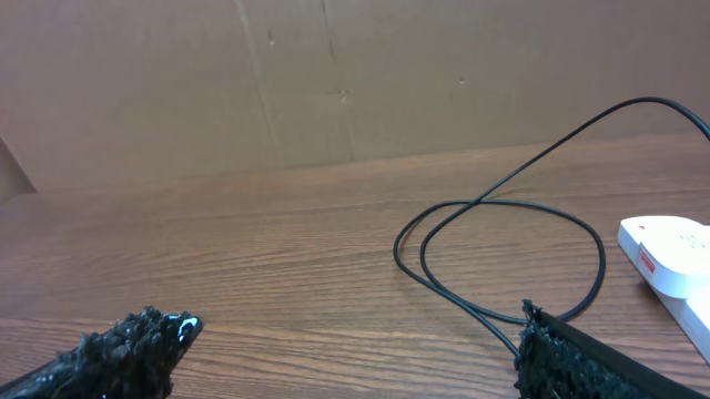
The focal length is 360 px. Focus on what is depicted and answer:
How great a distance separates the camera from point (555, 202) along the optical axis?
428 millimetres

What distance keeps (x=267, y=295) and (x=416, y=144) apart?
362mm

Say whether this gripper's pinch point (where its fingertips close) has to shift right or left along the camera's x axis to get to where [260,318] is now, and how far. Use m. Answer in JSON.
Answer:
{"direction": "left", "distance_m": 0.091}

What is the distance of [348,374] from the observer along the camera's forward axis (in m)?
0.285

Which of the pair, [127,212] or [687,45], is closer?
[687,45]

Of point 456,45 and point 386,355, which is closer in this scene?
point 386,355

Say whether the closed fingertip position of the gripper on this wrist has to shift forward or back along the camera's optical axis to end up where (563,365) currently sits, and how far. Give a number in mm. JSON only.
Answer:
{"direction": "back", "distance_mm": 17}

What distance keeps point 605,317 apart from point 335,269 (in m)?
0.248

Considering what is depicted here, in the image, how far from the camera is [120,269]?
1.602 feet

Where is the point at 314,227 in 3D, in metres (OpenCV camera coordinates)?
(-0.050, 0.040, 0.484)

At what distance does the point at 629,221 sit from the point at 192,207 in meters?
0.610

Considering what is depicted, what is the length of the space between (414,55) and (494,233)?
0.998 ft

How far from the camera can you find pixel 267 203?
57.7 centimetres

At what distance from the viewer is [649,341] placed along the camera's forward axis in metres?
0.258

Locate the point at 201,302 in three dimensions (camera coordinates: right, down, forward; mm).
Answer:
(-166, 115, 396)

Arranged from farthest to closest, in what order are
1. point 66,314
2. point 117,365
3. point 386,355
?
1. point 66,314
2. point 386,355
3. point 117,365

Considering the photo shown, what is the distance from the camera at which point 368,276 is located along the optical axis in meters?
0.379

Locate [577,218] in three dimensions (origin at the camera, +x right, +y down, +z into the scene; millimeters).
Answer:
(245, 23, 388)

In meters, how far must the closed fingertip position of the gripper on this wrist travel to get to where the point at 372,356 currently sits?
0.222

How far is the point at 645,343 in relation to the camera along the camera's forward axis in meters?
0.258

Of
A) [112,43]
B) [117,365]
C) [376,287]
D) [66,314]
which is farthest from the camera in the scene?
[112,43]

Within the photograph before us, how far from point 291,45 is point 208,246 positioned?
342 mm

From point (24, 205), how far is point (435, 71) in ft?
3.081

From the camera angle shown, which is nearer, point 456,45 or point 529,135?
point 456,45

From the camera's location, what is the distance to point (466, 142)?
0.592m

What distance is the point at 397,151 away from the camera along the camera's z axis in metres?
0.627

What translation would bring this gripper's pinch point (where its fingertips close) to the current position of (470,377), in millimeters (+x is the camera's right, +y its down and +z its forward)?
(88, 97, 168)
